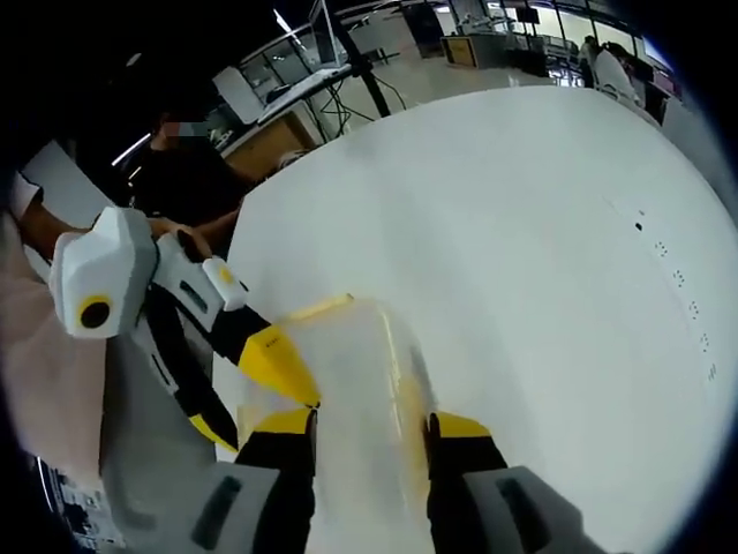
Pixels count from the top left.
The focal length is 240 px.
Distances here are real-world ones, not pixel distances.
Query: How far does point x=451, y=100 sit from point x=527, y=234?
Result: 44.4 centimeters.
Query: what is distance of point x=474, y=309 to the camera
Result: 18.9 centimeters.
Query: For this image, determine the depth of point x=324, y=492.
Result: 14.4 centimeters.
